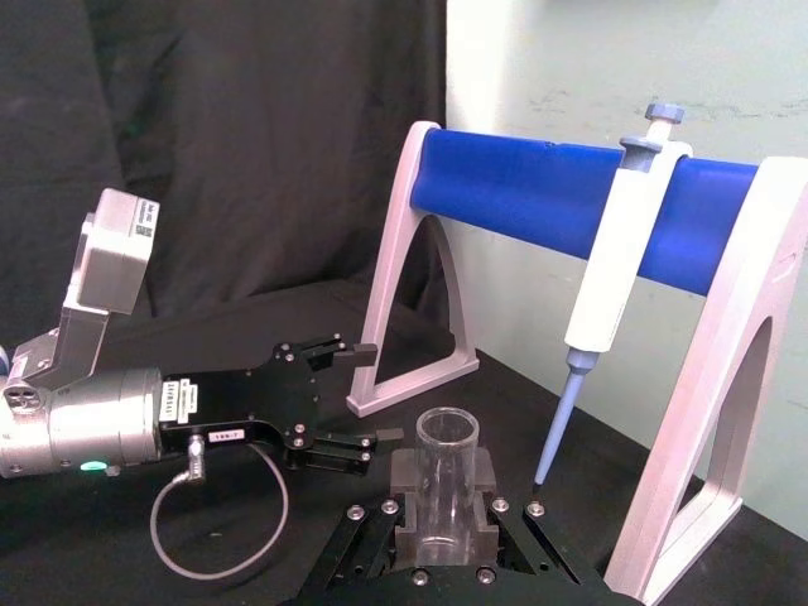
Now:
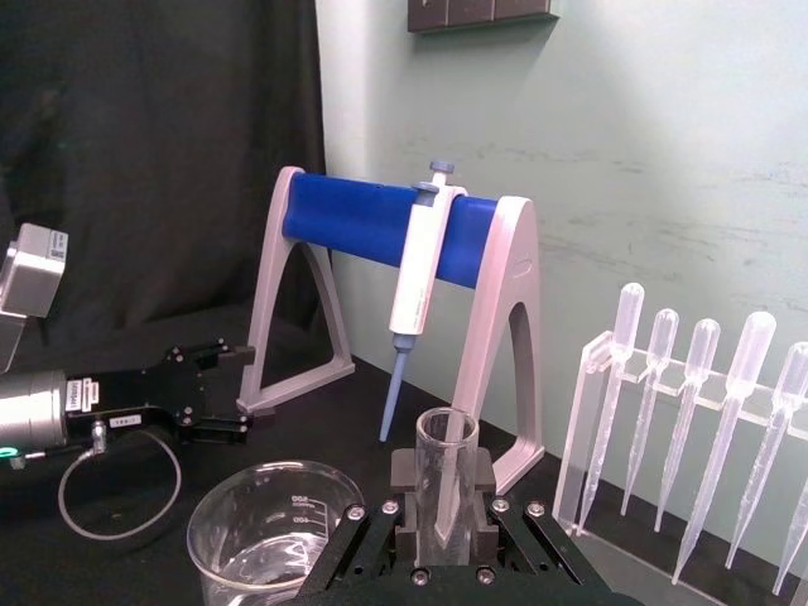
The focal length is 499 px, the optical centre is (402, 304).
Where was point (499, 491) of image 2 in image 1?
[689, 562]
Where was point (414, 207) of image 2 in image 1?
[620, 173]
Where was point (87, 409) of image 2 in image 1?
[184, 420]
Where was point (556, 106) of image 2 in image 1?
[763, 40]
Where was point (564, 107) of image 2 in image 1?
[778, 41]
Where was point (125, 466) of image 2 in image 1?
[226, 468]
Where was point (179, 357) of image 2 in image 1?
[290, 356]
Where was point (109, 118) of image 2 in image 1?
[220, 71]
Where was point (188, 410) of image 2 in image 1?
[300, 429]
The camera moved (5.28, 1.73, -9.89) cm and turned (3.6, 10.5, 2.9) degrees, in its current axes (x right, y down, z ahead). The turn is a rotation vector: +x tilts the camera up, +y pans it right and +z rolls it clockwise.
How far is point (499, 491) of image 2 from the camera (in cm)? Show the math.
Same point in image 1: (689, 562)
Lens distortion: small
Without the rotation = (689, 562) rotated by (-3.6, -10.5, -2.9) degrees = (597, 567)
Disparity in x = 597 − 499 = 98 px
Pixels from centre = 597 − 402 = 195 px
Depth = (focal length × move right − pixels from centre × move ahead) / disparity = (499 × 5.28 − 195 × (-9.89)) / 98 = (2634.72 − (-1928.55)) / 98 = 4563.27 / 98 = 46.6 cm
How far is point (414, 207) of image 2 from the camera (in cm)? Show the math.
Same point in image 1: (620, 173)
Lens distortion: small
Without the rotation = (620, 173) rotated by (-3.6, -10.5, -2.9) degrees = (510, 205)
Disparity in x = 510 − 414 = 96 px
Pixels from centre = 510 − 402 = 108 px
Depth = (focal length × move right − pixels from centre × move ahead) / disparity = (499 × 5.28 − 108 × (-9.89)) / 96 = (2634.72 − (-1068.12)) / 96 = 3702.84 / 96 = 38.6 cm
